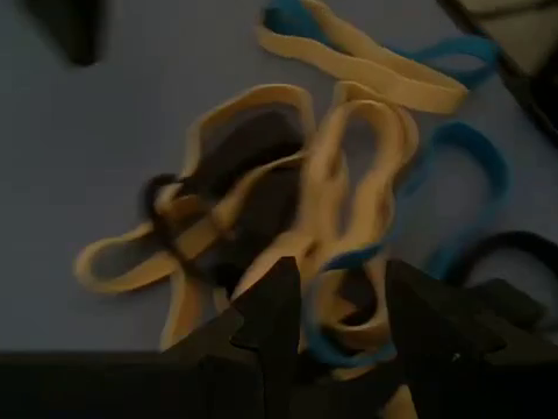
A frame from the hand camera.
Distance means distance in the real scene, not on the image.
Straight-line distance, the point at x=259, y=239 to the point at x=343, y=302: 0.046m.
The point at x=556, y=136 is at a depth of 0.204m.
Measured from the camera, the point at x=510, y=271 is 0.172m away.
The z-distance from the camera to the point at x=259, y=239 is 0.168m.
The point at x=353, y=357 has a depth from the camera of 0.147m.
In camera coordinates, the point at x=343, y=302 has a depth of 0.162m.
